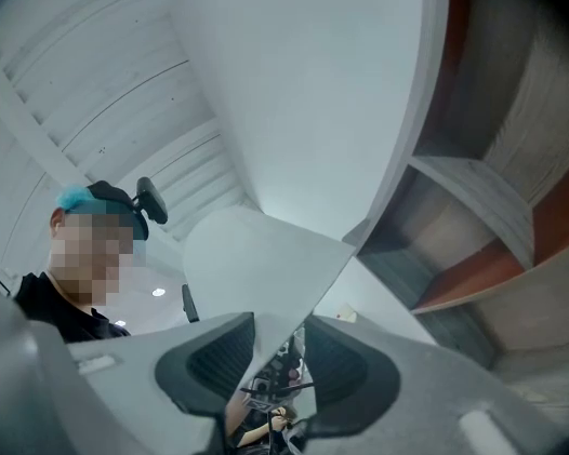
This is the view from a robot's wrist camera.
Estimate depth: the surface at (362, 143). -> 37.5 cm.
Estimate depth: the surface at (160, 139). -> 110.9 cm.
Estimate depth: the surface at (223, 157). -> 164.6 cm.
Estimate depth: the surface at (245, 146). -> 111.8 cm.
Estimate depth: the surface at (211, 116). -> 117.8 cm.
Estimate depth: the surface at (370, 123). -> 32.1 cm.
